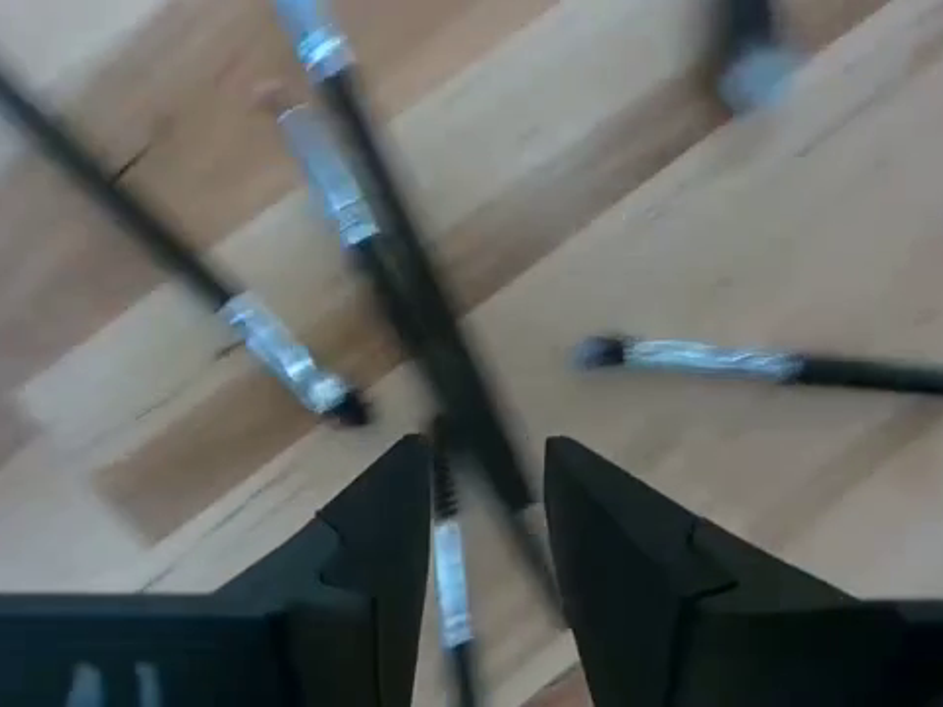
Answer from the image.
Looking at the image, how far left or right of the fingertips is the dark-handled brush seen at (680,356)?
4.7 cm to the right, more or less.
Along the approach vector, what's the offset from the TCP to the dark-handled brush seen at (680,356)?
Around 4.6 cm to go.
